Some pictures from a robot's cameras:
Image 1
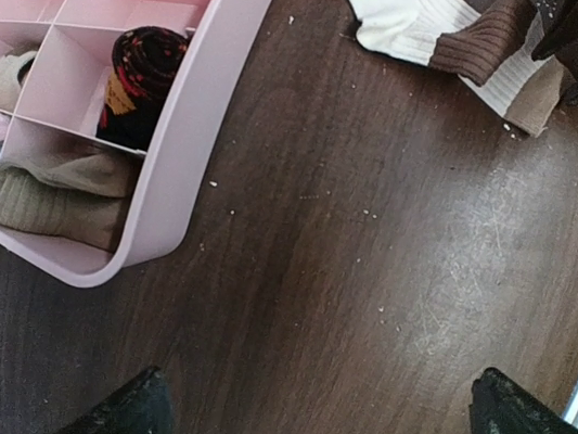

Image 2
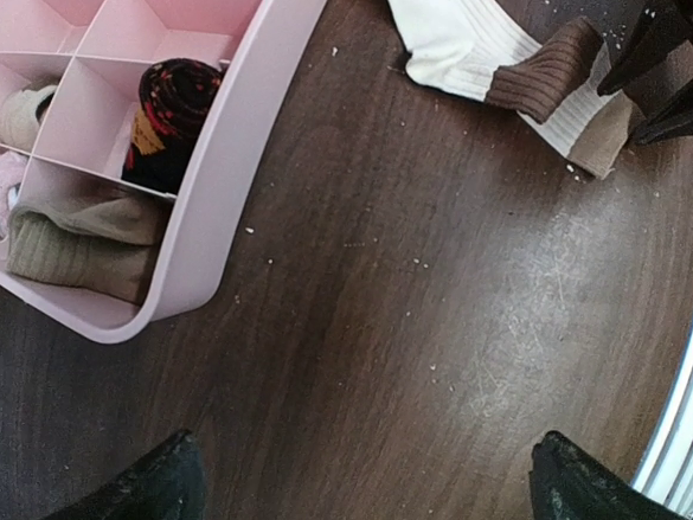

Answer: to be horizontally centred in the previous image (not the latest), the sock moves left.
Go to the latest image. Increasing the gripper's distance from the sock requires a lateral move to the left.
